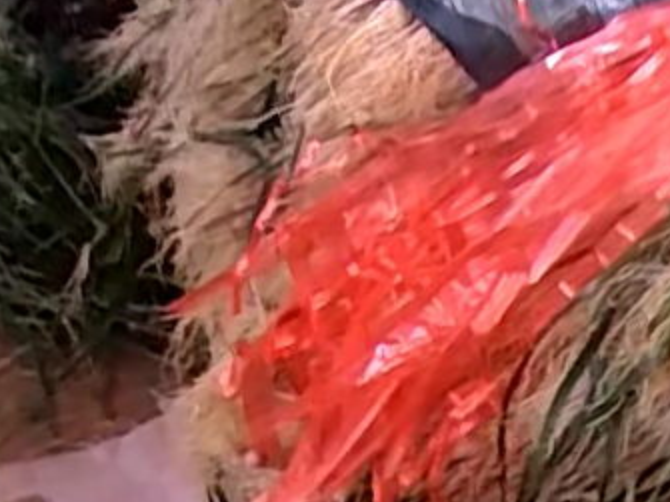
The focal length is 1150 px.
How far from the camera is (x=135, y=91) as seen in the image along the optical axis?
4.441 feet

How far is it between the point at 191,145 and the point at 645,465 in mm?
644

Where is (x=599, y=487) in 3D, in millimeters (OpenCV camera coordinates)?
(130, 117, 559)

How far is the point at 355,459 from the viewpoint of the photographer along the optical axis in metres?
0.68

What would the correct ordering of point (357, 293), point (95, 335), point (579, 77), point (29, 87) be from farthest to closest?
1. point (29, 87)
2. point (95, 335)
3. point (357, 293)
4. point (579, 77)

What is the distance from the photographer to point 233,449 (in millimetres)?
821

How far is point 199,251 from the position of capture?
124.3cm

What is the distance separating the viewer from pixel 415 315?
0.66 meters

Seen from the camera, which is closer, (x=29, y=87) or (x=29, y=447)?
(x=29, y=447)

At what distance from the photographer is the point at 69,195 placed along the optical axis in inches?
51.52

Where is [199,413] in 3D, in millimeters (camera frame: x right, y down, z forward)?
(-99, 119, 854)

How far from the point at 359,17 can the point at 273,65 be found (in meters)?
0.15

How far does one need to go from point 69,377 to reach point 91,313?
0.274 ft

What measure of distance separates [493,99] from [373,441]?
8.32 inches

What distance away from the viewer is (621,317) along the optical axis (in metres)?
0.54

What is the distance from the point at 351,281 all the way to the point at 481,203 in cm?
10.7

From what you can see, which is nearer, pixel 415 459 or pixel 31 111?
pixel 415 459

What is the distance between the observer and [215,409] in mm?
841

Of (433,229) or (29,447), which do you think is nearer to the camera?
(433,229)

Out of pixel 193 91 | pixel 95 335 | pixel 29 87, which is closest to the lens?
pixel 193 91

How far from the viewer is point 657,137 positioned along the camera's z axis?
1.905 ft

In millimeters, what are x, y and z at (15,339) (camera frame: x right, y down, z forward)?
(-352, 98, 1306)
